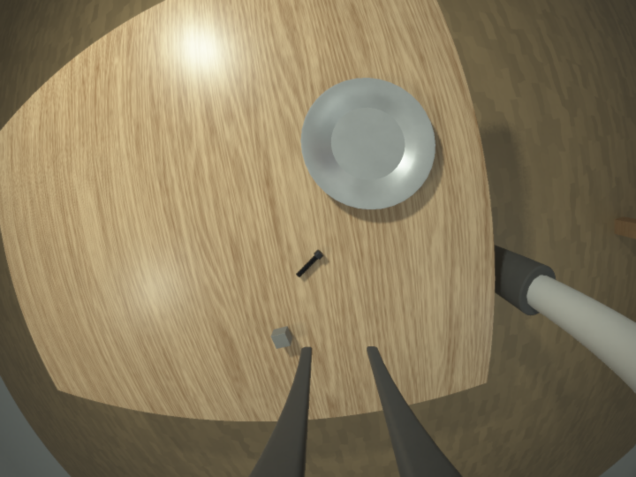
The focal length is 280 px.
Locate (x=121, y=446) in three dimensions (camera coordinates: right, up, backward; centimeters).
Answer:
(-156.4, -165.6, -136.2)

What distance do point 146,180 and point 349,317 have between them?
381 mm

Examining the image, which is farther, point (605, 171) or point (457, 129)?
point (605, 171)

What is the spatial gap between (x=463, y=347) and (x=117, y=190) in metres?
0.642

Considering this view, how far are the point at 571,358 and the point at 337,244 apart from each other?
1.747 meters

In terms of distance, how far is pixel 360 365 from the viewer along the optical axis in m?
0.409

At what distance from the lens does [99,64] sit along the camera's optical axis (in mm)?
340

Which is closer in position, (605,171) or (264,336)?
(264,336)

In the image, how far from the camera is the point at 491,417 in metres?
1.115

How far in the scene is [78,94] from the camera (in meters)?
0.352

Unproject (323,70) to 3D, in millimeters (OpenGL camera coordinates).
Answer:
(8, 233, -336)

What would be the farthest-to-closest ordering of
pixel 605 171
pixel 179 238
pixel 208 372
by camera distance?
pixel 605 171
pixel 208 372
pixel 179 238

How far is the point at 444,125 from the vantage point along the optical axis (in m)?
0.340

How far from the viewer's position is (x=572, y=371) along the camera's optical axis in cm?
105.1

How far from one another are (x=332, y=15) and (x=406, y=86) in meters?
0.157

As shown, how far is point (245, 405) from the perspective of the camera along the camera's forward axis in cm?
43.9

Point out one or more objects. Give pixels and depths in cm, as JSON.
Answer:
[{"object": "plate", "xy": [367, 143], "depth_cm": 34.8}, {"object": "bolt", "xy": [310, 262], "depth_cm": 37.4}, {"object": "block", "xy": [282, 337], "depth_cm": 38.2}]

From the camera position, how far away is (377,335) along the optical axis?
398 millimetres
